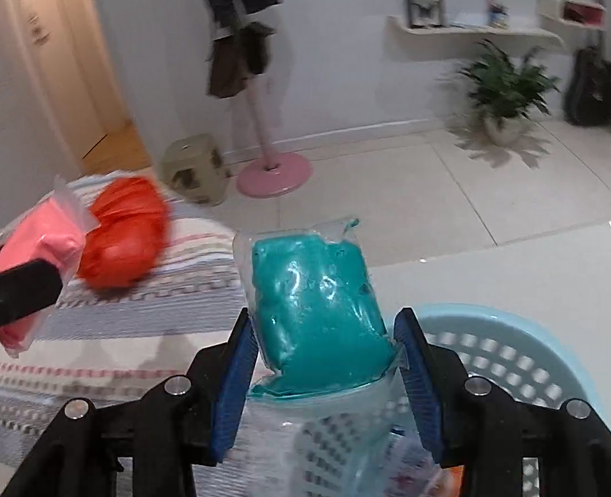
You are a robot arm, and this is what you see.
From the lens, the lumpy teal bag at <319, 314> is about 100 mm away.
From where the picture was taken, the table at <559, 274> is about 556 mm away.
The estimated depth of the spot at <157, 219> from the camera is 282 mm.
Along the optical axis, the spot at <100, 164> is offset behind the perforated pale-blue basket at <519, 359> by 2161 mm.
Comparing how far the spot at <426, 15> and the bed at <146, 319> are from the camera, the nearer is the bed at <146, 319>.
